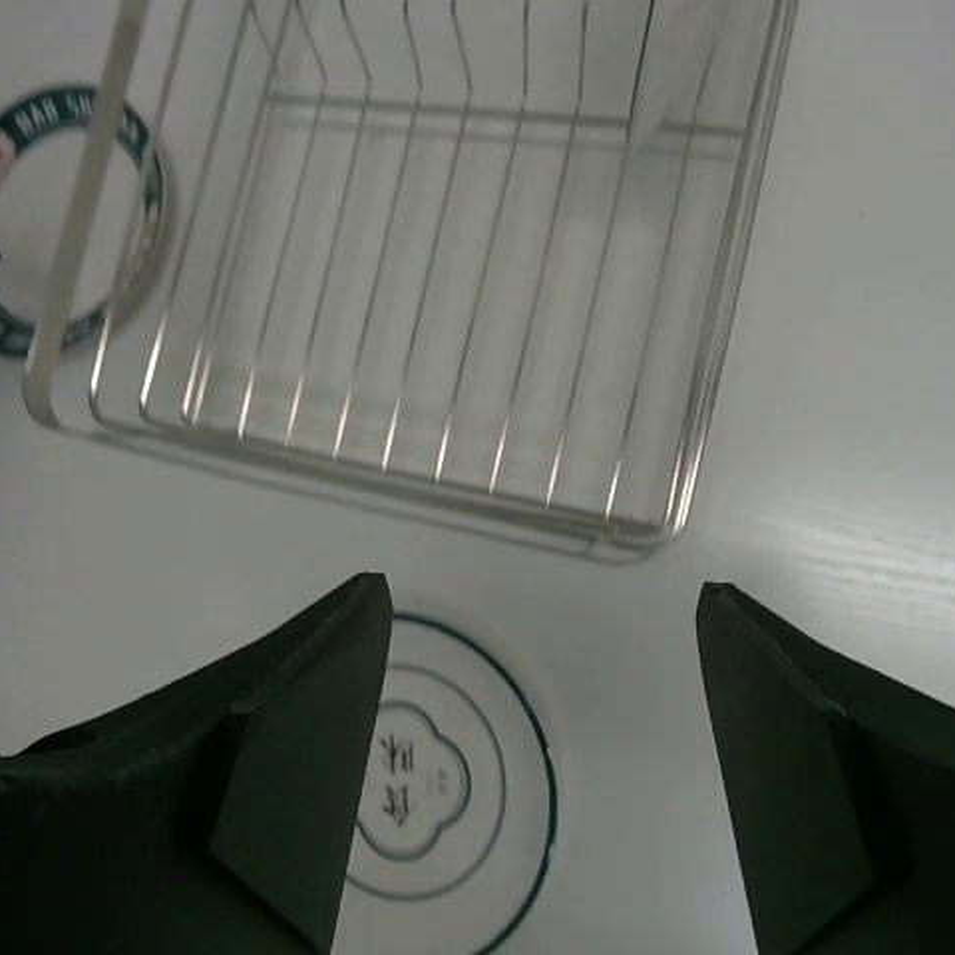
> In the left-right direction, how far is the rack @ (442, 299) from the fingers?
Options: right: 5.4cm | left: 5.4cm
left: 5.4cm
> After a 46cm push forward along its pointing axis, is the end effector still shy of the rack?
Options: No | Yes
No
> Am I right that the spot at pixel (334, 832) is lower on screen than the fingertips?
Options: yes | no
yes
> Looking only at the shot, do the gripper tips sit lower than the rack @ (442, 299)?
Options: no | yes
yes
